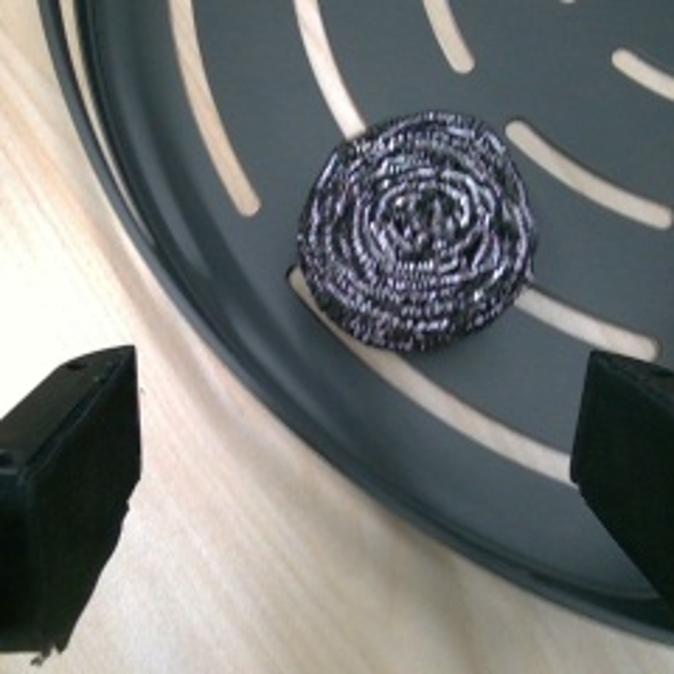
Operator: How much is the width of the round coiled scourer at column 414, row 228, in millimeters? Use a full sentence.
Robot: The physical width of the round coiled scourer at column 414, row 228 comes out to 56 millimeters.
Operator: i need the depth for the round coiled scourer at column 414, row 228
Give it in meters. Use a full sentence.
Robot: The camera is separated from the round coiled scourer at column 414, row 228 by 0.144 meters.
